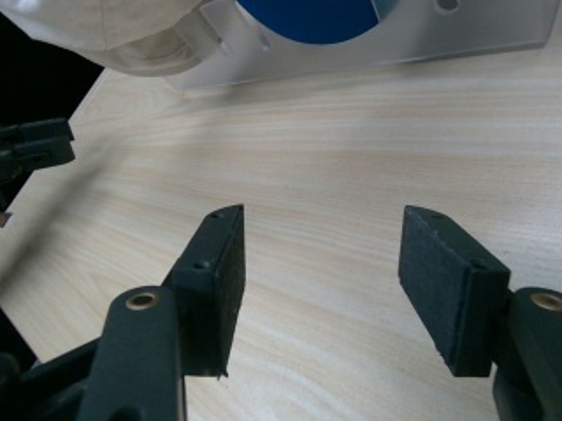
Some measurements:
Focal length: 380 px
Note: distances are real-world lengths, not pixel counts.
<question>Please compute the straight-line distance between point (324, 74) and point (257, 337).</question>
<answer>16.8 cm</answer>
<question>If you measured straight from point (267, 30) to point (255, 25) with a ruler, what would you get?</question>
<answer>0.8 cm</answer>
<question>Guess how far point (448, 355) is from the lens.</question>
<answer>7.7 cm</answer>
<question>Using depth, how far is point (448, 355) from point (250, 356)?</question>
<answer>11.7 cm</answer>
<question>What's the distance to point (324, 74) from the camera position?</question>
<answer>24.8 cm</answer>
